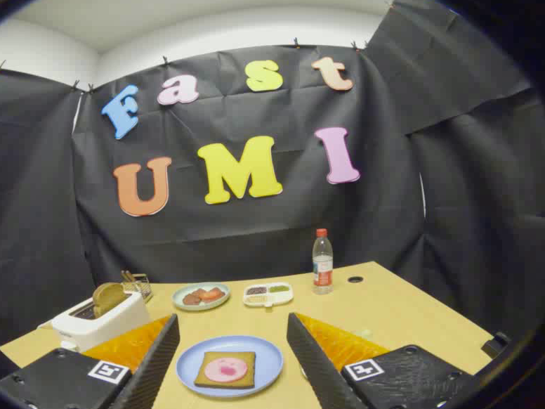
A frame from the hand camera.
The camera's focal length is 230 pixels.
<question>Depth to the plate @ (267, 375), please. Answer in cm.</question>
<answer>28.0 cm</answer>
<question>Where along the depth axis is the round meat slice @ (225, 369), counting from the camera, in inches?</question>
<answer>11.1 in</answer>
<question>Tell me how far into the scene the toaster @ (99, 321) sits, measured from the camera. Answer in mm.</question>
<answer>242 mm</answer>
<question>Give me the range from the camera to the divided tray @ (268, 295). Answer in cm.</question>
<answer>66.7 cm</answer>
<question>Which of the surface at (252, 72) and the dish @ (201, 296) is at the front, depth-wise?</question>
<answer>the dish @ (201, 296)</answer>
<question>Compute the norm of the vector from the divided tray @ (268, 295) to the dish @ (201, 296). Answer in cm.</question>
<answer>22.4 cm</answer>
